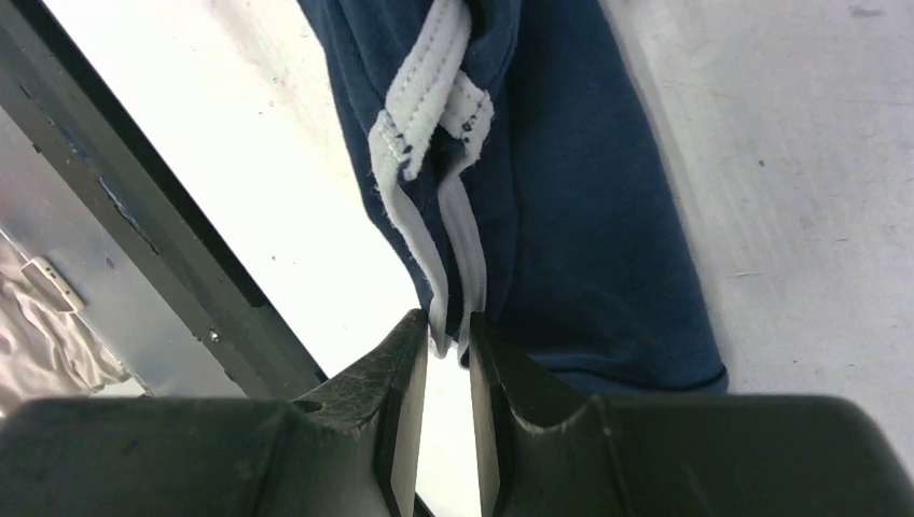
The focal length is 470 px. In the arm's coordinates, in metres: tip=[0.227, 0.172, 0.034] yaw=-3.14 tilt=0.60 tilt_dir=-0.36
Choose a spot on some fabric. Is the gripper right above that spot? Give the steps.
Fabric: at (506, 155)
Going straight down, the gripper lands at: (476, 279)
Error right in the image ~ 0.012 m
Error up in the image ~ 0.054 m
Image right, in the arm's axes = (cos(yaw), sin(yaw)) = (cos(-3.14), sin(-3.14)) = (-1.000, -0.002)
Image up, in the arm's axes = (-sin(yaw), cos(yaw)) = (0.002, -1.000)
Move = error right * image right + error up * image up = 0.012 * (-1.000, -0.002) + 0.054 * (0.002, -1.000) = (-0.012, -0.054) m
Goal = tip + move = (0.227, 0.172) + (-0.012, -0.054) = (0.215, 0.118) m
Length of the move = sqrt((-0.012)**2 + (-0.054)**2) = 0.055 m
Lined up (within 0.02 m)? 0.055 >= 0.02, so no
